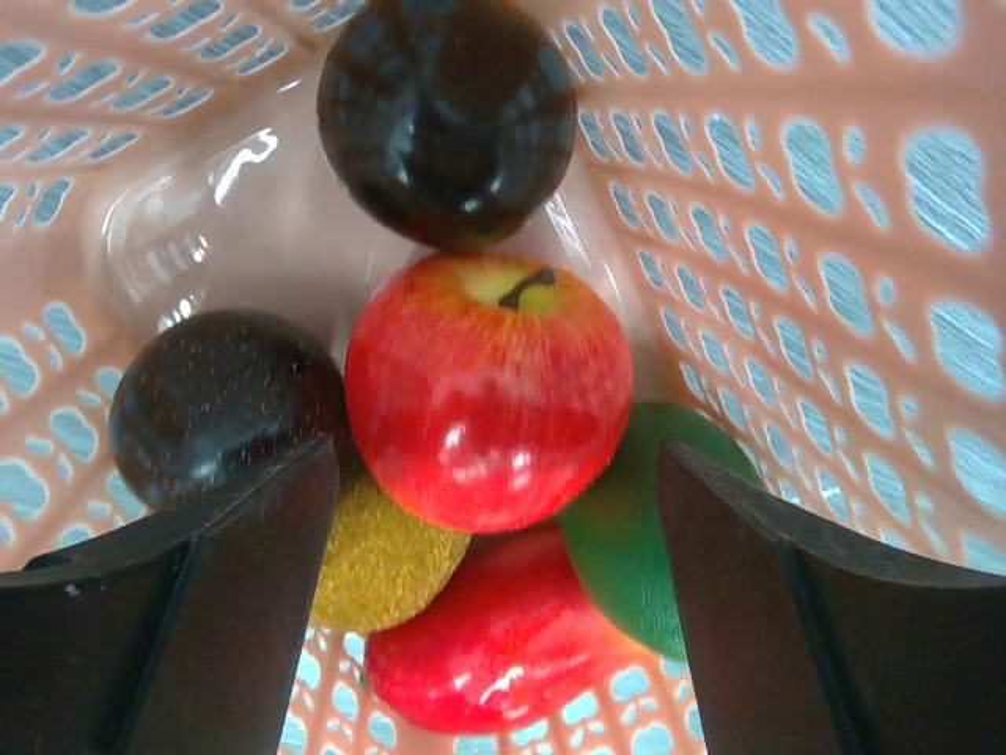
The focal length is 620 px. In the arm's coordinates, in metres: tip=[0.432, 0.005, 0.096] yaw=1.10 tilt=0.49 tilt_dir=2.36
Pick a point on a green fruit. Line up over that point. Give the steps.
Green fruit: pixel (613, 527)
Spot straight below the gripper: (494, 450)
Offset right in the image: about 0.035 m
Offset up in the image: about -0.033 m
Image right, in the arm's axes = (cos(yaw), sin(yaw)) = (cos(1.10), sin(1.10)) = (0.454, 0.891)
Image up, in the arm's axes = (-sin(yaw), cos(yaw)) = (-0.891, 0.454)
Move = offset right * image right + offset up * image up = 0.035 * (0.454, 0.891) + (-0.033) * (-0.891, 0.454) = (0.045, 0.016) m
Target = tip + move = (0.432, 0.005) + (0.045, 0.016) = (0.477, 0.021) m
Distance to move = sqrt(0.045^2 + 0.016^2) = 0.048 m
Already lined up (within 0.02 m)? 0.048 >= 0.02, so no
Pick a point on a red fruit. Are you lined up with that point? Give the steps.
Red fruit: pixel (491, 360)
Spot straight below the gripper: (494, 450)
Offset right in the image: about -0.002 m
Offset up in the image: about 0.023 m
Image right, in the arm's axes = (cos(yaw), sin(yaw)) = (cos(1.10), sin(1.10)) = (0.454, 0.891)
Image up, in the arm's axes = (-sin(yaw), cos(yaw)) = (-0.891, 0.454)
Move = offset right * image right + offset up * image up = -0.002 * (0.454, 0.891) + 0.023 * (-0.891, 0.454) = (-0.021, 0.009) m
Target = tip + move = (0.432, 0.005) + (-0.021, 0.009) = (0.411, 0.014) m
Distance to move = sqrt((-0.021)^2 + 0.009^2) = 0.023 m
Lined up (within 0.02 m)? 0.023 >= 0.02, so no
